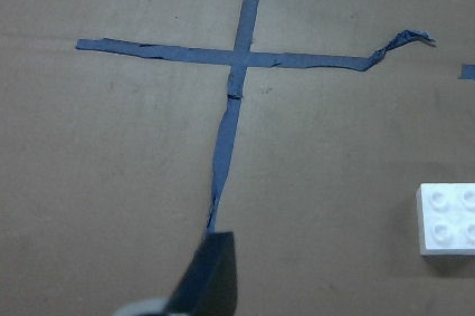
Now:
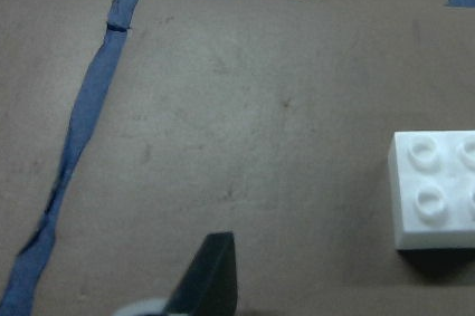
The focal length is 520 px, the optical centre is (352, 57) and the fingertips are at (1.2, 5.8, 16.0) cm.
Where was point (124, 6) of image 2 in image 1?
[237, 79]
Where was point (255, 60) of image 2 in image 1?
[327, 122]
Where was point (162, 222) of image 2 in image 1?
[277, 234]
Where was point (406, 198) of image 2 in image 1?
[427, 228]
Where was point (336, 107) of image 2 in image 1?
[382, 157]
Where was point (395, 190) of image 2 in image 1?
[420, 222]
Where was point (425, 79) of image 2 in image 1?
[442, 137]
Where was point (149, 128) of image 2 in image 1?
[263, 172]
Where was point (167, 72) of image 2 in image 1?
[270, 131]
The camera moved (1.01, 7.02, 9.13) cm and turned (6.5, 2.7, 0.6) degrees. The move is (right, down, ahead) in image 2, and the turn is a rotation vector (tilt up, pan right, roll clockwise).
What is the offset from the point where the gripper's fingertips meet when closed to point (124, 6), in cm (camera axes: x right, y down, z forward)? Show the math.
In image 1: (237, 79)
Lens distortion: small
Without the rotation = (237, 79) rotated by (-6.5, -2.7, -0.6) degrees = (210, 141)
Parallax in y = 141 - 6 = 135 px
Pixels from centre = 141 - 57 = 84 px
Depth = (focal length × move down - pixels from centre × move ahead) / parallax = (520 × 7.02 - 84 × 9.13) / 135 = (3650.4 - 766.92) / 135 = 2883.48 / 135 = 21.4 cm
Right of the camera = (x - centre x) × depth / focal length = (124 - 352) × 21.4 / 520 = -9.4 cm
Down from the camera = (y - centre y) × depth / focal length = (6 - 57) × 21.4 / 520 = -2.1 cm
From the fingertips = (right, down, depth) - fingertips = (-9.4, -2.1, 21.4) - (1.2, 5.8, 16.0) = (-10.6, -7.9, 5.4) cm
Would closing now pinch that exact spot? no
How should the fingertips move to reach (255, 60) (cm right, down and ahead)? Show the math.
In image 1: (327, 122)
Lens distortion: small
Without the rotation = (327, 122) rotated by (-6.5, -2.7, -0.6) degrees = (303, 184)
Parallax in y = 184 - 60 = 124 px
Pixels from centre = 184 - 57 = 127 px
Depth = (focal length × move down - pixels from centre × move ahead) / parallax = (520 × 7.02 - 127 × 9.13) / 124 = (3650.4 - 1159.51) / 124 = 2490.89 / 124 = 20.1 cm
Right of the camera = (x - centre x) × depth / focal length = (255 - 352) × 20.1 / 520 = -3.7 cm
Down from the camera = (y - centre y) × depth / focal length = (60 - 57) × 20.1 / 520 = 0.1 cm
From the fingertips = (right, down, depth) - fingertips = (-3.7, 0.1, 20.1) - (1.2, 5.8, 16.0) = (-4.9, -5.7, 4.1) cm
Would closing now pinch that exact spot? no
